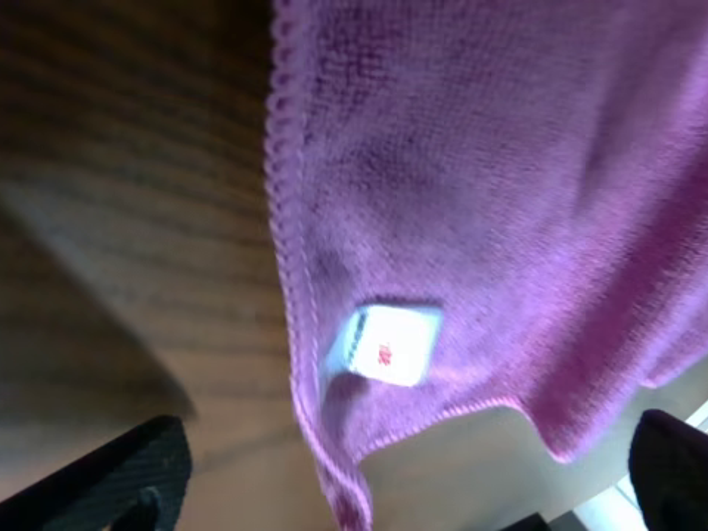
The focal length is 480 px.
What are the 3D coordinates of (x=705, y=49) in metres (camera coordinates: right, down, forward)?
(0.080, -0.049, 0.101)

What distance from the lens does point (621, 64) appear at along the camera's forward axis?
0.094 meters

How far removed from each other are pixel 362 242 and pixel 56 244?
4.6cm

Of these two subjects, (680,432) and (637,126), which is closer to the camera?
(680,432)

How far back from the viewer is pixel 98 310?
7.8 centimetres

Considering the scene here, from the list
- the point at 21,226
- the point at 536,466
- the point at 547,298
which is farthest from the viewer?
the point at 536,466

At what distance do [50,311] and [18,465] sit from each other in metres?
0.037

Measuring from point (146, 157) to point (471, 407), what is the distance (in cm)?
13.3

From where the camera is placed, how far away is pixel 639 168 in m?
0.118

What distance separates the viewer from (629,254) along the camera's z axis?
131mm

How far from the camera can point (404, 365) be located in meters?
0.116

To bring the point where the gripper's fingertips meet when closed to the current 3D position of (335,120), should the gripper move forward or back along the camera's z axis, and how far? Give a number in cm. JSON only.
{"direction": "back", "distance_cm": 2.7}

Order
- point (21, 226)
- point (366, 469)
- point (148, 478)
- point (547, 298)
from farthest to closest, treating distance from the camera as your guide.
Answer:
point (366, 469)
point (547, 298)
point (148, 478)
point (21, 226)

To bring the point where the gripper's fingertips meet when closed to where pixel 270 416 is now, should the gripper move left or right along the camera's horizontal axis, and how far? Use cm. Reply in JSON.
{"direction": "left", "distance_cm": 2.9}

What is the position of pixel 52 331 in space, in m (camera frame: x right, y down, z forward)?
(-0.045, 0.010, 0.076)

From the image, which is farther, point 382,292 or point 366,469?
point 366,469

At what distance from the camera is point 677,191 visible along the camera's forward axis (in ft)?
0.391

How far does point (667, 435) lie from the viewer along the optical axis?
0.072 m

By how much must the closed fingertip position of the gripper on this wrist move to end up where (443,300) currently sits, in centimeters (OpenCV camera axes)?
(1.3, -2.6, 1.7)

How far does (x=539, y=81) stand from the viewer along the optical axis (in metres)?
0.087

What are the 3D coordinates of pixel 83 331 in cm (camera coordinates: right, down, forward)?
(-4.2, 1.0, 7.9)

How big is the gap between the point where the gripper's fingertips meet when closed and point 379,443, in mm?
53

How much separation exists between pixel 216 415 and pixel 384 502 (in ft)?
0.415

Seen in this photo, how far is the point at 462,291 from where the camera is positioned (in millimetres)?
115

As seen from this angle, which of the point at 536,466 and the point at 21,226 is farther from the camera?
the point at 536,466

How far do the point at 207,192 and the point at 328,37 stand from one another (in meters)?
0.029

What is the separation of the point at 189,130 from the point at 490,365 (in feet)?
0.385
